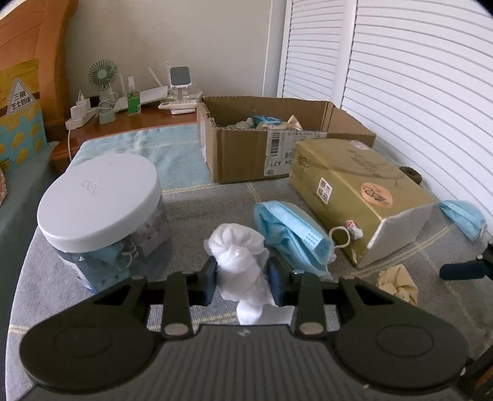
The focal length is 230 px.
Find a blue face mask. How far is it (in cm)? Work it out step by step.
Location: (286, 227)
Opposite edges: (286, 259), (306, 213)
Size in pixels = sqrt((306 - 286)**2 + (259 - 213)**2) = 50 px
Actual size ~ 3.8 cm
Depth = focal length * actual size / size in pixels = 230 * 3.8 / 50 = 17.5 cm
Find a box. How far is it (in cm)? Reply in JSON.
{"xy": [350, 185], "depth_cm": 16.8}
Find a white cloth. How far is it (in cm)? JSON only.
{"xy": [240, 254], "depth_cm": 12.6}
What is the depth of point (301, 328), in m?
0.060
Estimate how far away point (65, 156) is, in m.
0.457
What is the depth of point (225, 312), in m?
0.146
